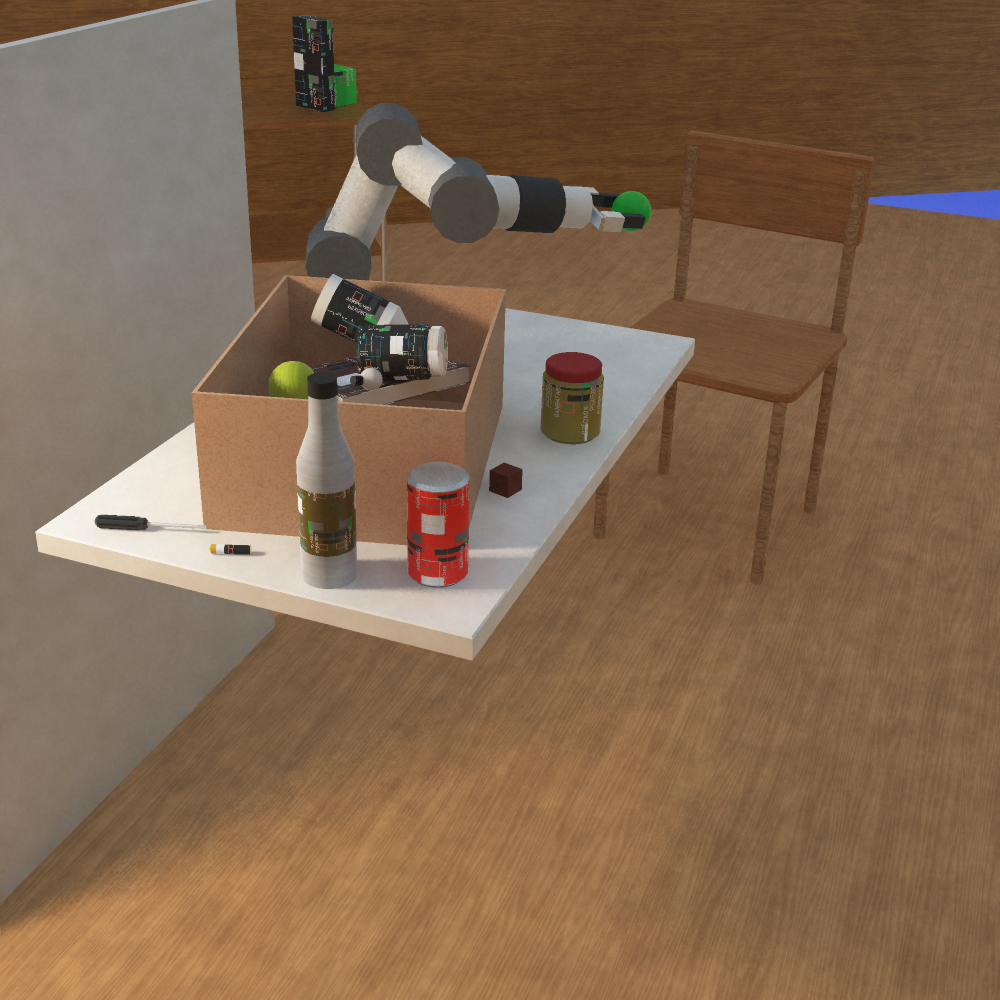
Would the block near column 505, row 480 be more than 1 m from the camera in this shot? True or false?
True
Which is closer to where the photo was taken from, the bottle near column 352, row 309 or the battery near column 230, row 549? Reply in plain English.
Of the bottle near column 352, row 309 and the battery near column 230, row 549, the one in front from the camera's view is the battery.
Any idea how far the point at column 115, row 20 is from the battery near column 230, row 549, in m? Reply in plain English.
The Euclidean distance from the point at column 115, row 20 to the battery near column 230, row 549 measures 0.89 m.
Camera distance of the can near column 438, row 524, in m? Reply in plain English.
The can near column 438, row 524 appears at a camera distance of 1.40 m.
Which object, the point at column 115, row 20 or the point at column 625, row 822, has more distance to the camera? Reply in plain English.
Of the point at column 115, row 20 and the point at column 625, row 822, the one sitting further away is the point at column 625, row 822.
